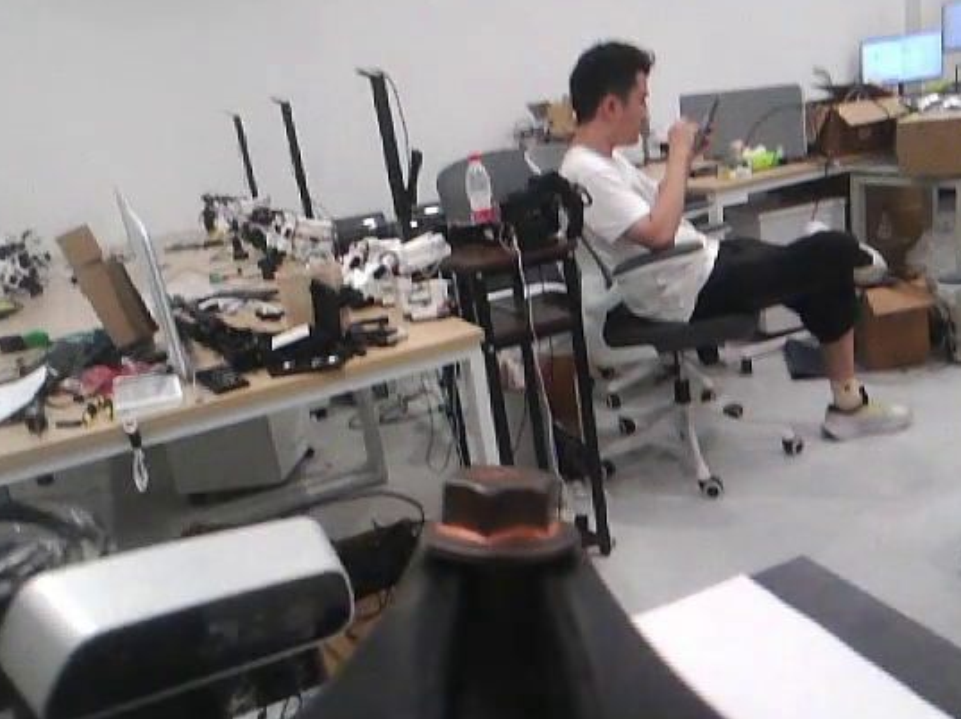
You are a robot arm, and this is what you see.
| approx. length of the cardboard box at pixel 104,281 | 0.28 m |
| camera range to the cardboard box at pixel 104,281 | 2.06 m |
| the cardboard box at pixel 104,281 width estimate | 0.12 m |
